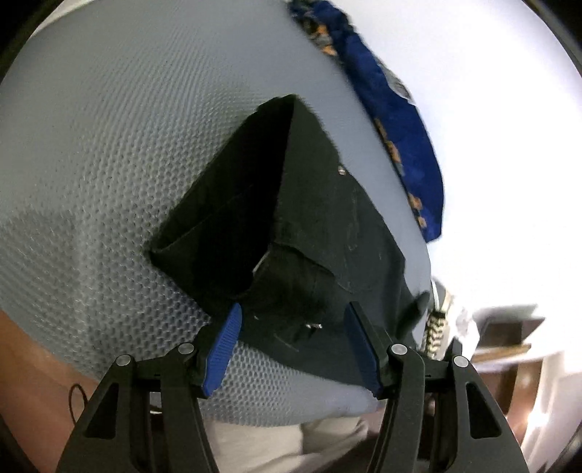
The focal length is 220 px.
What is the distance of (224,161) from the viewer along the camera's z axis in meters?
0.152

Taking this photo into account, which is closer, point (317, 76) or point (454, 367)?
point (454, 367)

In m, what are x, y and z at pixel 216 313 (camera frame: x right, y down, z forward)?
(-0.050, 0.044, 0.138)

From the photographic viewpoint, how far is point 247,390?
15.6 centimetres

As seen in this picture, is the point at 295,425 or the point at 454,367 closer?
the point at 454,367

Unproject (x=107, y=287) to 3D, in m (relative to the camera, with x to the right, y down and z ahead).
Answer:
(-0.103, 0.023, 0.093)

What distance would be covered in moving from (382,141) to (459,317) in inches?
54.32

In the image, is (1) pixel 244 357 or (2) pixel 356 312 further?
(1) pixel 244 357

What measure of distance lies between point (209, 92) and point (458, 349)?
535mm

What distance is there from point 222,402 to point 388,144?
56.5 centimetres

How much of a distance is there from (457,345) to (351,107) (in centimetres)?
51.1

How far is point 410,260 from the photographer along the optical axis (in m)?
0.556

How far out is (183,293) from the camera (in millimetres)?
130

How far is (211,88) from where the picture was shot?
0.150 meters

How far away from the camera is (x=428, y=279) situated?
32.35 inches

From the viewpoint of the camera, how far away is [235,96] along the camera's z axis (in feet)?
0.554

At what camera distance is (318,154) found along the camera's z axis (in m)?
0.171
